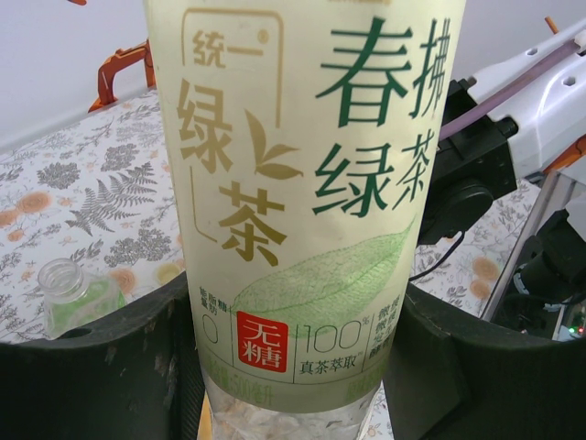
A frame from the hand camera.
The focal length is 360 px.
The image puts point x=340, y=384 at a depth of 8.6cm.
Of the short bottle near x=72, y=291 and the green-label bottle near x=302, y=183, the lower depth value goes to the green-label bottle.
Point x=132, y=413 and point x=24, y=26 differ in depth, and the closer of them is point x=132, y=413.
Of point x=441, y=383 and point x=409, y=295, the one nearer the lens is point x=441, y=383.
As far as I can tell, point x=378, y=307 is 7.9cm from the camera.
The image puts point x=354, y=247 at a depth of 6.8cm.
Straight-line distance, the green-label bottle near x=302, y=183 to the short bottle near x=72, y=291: 28.9cm.
